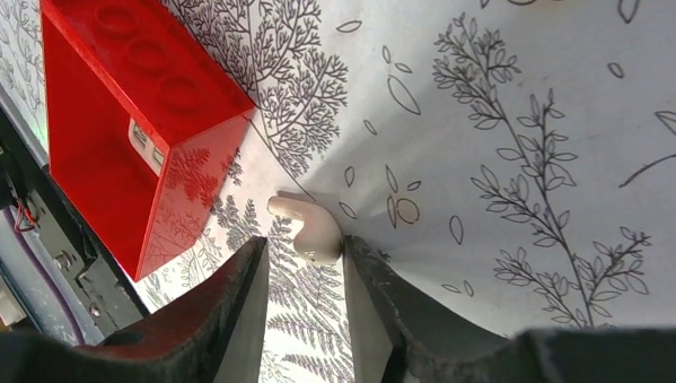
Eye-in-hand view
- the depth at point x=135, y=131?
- 8.2 inches
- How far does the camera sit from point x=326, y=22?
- 4.7 inches
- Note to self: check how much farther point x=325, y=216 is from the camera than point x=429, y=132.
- 1.4 inches
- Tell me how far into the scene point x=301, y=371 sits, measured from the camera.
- 8.4 inches
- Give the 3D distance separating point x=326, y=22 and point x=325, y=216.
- 2.3 inches
